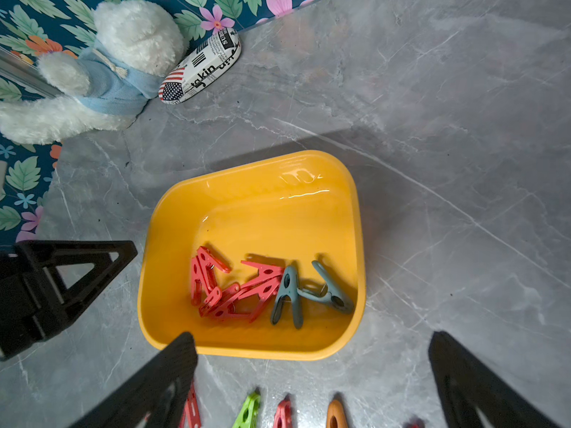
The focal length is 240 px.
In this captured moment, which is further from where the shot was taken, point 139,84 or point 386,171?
point 139,84

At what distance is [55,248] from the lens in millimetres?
195

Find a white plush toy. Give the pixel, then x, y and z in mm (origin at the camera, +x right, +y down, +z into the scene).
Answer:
(102, 75), at (-275, -196, 382)

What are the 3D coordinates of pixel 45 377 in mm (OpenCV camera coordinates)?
(-377, 240, 418)

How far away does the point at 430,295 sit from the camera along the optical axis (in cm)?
20.9

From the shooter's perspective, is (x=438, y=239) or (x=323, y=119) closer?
(x=438, y=239)

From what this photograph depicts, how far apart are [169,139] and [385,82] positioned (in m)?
0.35

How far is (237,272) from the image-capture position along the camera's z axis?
30.0cm

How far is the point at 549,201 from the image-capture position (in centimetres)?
18.4

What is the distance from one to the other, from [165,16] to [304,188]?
35.5 centimetres

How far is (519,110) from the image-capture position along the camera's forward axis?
8.15 inches

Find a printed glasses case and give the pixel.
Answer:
(200, 67)

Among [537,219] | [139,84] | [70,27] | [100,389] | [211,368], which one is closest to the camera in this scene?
[537,219]

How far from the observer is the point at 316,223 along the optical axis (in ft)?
0.88

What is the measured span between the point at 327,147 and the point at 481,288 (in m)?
0.20

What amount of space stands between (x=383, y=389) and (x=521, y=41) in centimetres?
34.3

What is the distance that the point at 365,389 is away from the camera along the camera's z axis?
0.21m

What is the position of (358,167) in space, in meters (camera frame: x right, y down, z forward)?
(0.084, -0.049, 0.265)

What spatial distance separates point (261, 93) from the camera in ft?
1.17
